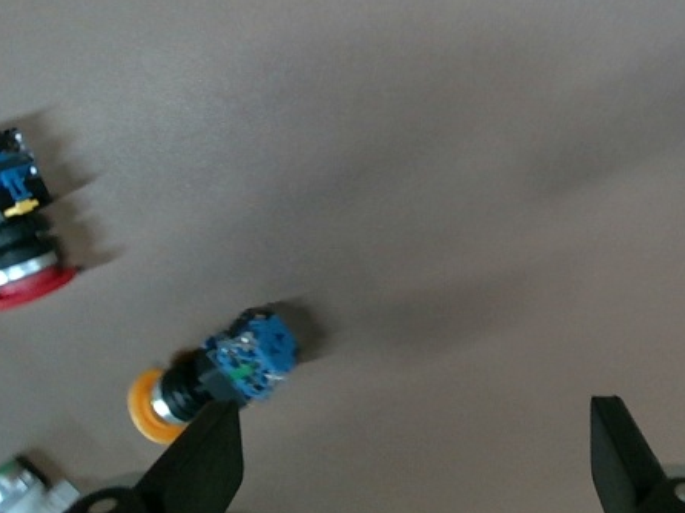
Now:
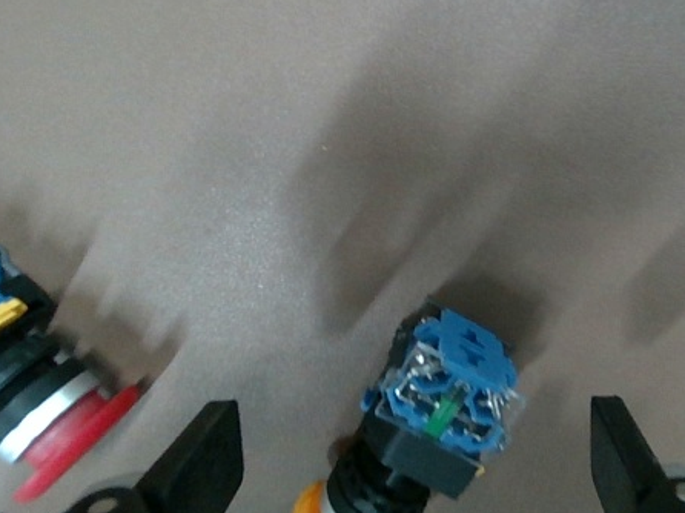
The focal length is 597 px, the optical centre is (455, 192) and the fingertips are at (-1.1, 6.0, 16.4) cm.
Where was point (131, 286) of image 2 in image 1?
[102, 215]
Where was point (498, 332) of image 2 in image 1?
[297, 339]
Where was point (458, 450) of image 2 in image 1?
[241, 391]
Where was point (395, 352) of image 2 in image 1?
[234, 327]
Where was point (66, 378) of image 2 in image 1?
[42, 252]
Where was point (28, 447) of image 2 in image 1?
[5, 284]
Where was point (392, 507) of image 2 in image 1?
[192, 403]
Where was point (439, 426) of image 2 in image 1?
[237, 376]
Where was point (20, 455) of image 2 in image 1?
out of view
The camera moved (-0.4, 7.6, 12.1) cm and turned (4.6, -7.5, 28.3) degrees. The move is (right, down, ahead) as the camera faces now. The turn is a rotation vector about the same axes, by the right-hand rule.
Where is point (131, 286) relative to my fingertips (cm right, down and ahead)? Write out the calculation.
Match in image 1: (102, 215)
Lens distortion: small
Corrected for the turn = (102, 215) rotated by (-4.6, 7.5, -28.3) degrees = (254, 398)
Shift in x = 254 − 131 = 123 px
Pixels from centre = 254 − 455 = -201 px
Depth = (focal length × move right − pixels from centre × move ahead) ÷ shift = (597 × (-0.4) − (-201) × 12.1) ÷ 123 = (-238.8 − (-2432.1)) ÷ 123 = 2193.3 ÷ 123 = 17.8 cm
Right of the camera = (x − centre x) × depth ÷ focal length = (131 − 455) × 17.8 ÷ 597 = -9.7 cm
Down from the camera = (y − centre y) × depth ÷ focal length = (286 − 192) × 17.8 ÷ 597 = 2.8 cm
From the fingertips = (right, down, depth) − fingertips = (-9.7, 2.8, 17.8) − (-1.1, 6.0, 16.4) = (-8.6, -3.2, 1.4) cm
Is that point where the fingertips would close? no
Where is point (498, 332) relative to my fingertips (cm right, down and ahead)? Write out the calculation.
Match in image 1: (297, 339)
Lens distortion: small
Corrected for the turn = (297, 339) rotated by (-4.6, 7.5, -28.3) degrees = (472, 426)
Shift in y = 426 − 332 = 94 px
Pixels from centre = 426 − 192 = 234 px
Depth = (focal length × move down − pixels from centre × move ahead) ÷ shift = (597 × 7.6 − 234 × 12.1) ÷ 94 = (4537.2 − 2831.4) ÷ 94 = 1705.8 ÷ 94 = 18.1 cm
Right of the camera = (x − centre x) × depth ÷ focal length = (498 − 455) × 18.1 ÷ 597 = 1.3 cm
Down from the camera = (y − centre y) × depth ÷ focal length = (332 − 192) × 18.1 ÷ 597 = 4.2 cm
From the fingertips = (right, down, depth) − fingertips = (1.3, 4.2, 18.1) − (-1.1, 6.0, 16.4) = (2.4, -1.8, 1.7) cm
Is that point where the fingertips would close? no
